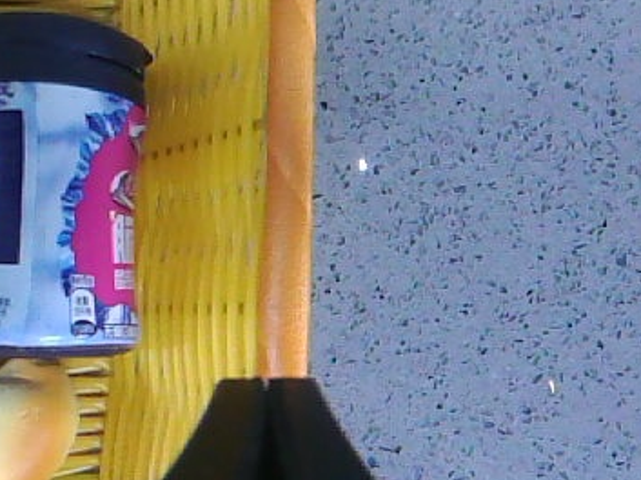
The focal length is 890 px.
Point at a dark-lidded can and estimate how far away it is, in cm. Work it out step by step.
Pixel: (44, 111)
Opposite edges: (33, 353), (47, 13)
Span in pixels = sqrt((47 - 33)^2 + (353 - 13)^2) = 340 px
True span: about 7.9 cm
Distance = focal length * true span / span in pixels = 890 * 7.9 / 340 = 20.7 cm
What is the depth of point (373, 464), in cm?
27.1
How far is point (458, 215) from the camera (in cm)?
28.4
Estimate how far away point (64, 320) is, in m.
0.20
